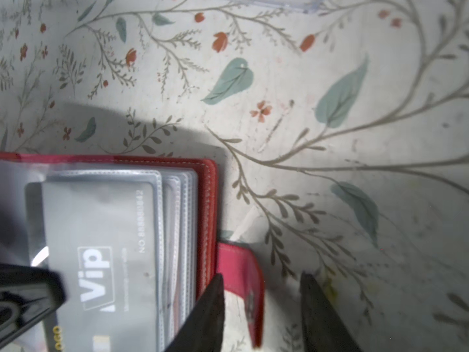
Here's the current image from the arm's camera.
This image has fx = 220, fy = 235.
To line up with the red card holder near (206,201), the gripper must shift left.
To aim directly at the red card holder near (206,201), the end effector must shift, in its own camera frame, up.
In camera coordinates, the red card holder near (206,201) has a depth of 0.108 m.
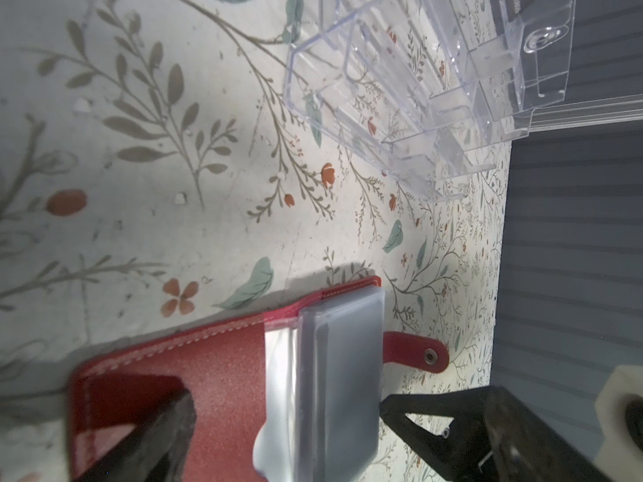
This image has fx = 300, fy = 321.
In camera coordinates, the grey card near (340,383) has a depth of 0.139 m.
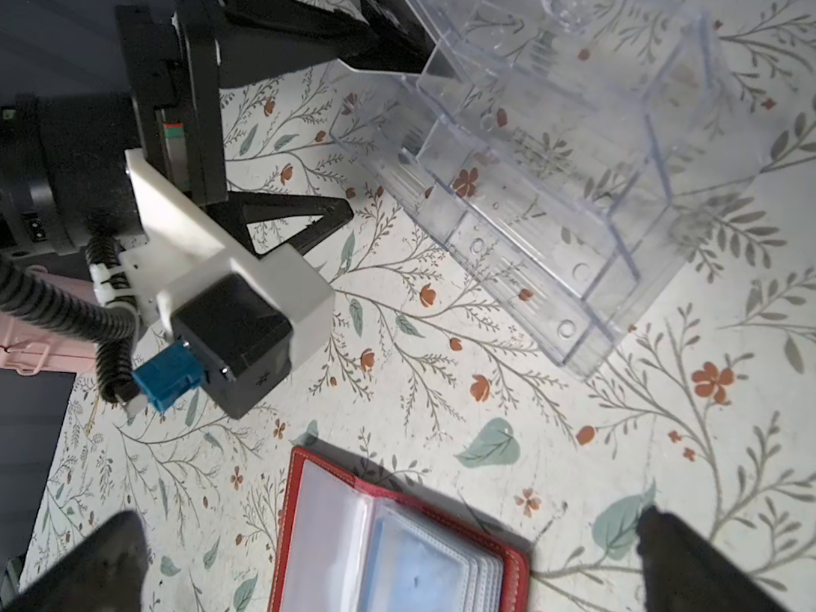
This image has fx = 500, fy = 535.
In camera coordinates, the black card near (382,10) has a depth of 0.217 m.
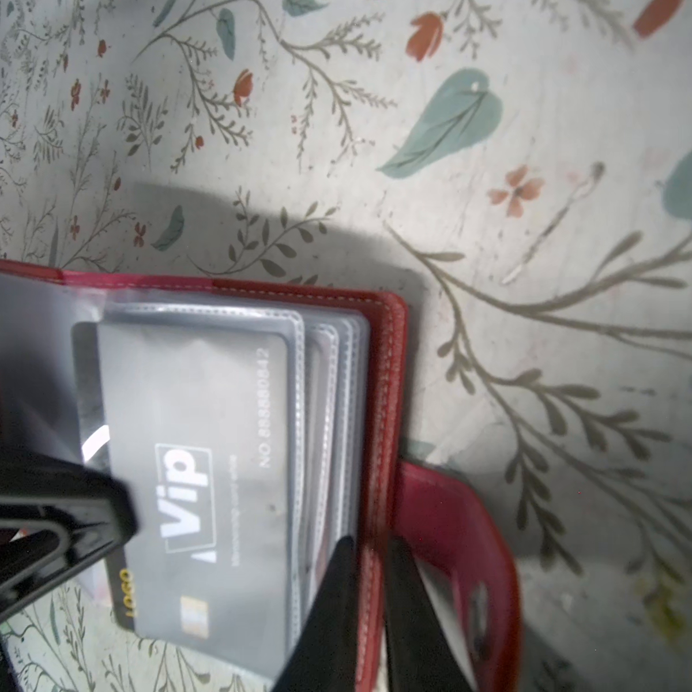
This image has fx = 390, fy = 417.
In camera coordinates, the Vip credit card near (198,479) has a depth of 0.092 m.
